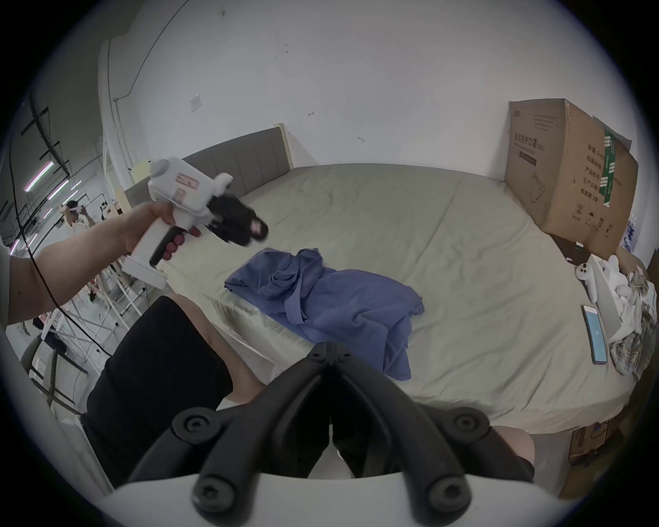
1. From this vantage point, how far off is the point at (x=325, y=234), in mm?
About 547 millimetres
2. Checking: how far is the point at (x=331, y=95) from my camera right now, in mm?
About 954 millimetres
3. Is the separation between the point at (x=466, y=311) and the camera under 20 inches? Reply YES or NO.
YES
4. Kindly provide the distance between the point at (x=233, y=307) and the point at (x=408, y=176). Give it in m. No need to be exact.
About 0.93 metres
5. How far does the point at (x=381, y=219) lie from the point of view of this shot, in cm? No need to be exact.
About 56 centimetres
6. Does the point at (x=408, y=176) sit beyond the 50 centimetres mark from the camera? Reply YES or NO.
YES
